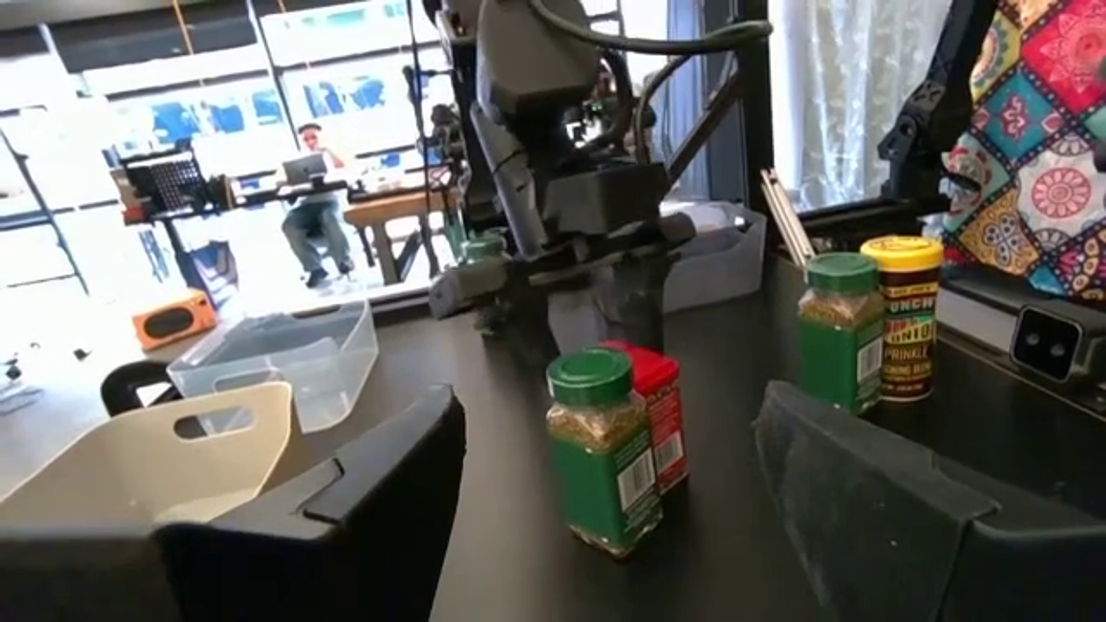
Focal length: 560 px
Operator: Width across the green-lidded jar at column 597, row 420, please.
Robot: Close to 53 mm.
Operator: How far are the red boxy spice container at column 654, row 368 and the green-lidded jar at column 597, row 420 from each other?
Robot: Close to 52 mm.
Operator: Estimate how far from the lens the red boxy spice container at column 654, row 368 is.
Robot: Depth: 317 mm.
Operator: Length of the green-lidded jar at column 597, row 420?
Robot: I'd put the green-lidded jar at column 597, row 420 at 117 mm.
